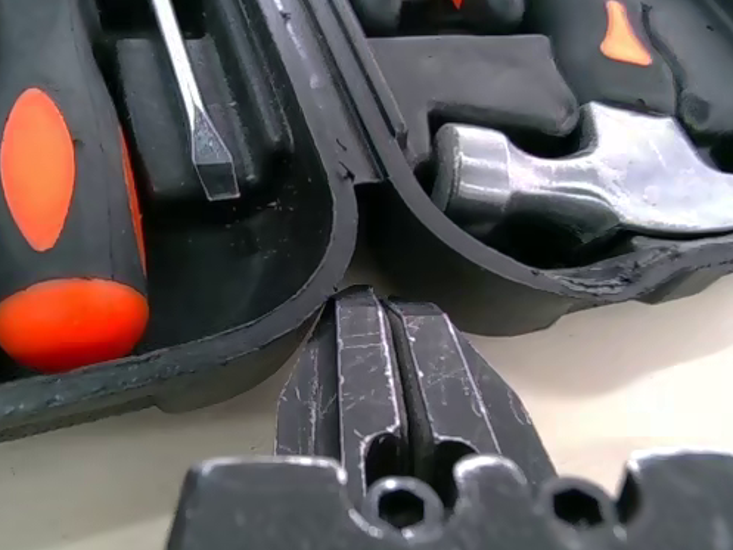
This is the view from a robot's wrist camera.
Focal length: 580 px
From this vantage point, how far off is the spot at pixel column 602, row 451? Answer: 12.1 cm
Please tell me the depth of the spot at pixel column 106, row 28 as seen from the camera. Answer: 12.9 cm
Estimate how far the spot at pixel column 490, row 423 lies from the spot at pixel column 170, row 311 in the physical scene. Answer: 7.0 cm
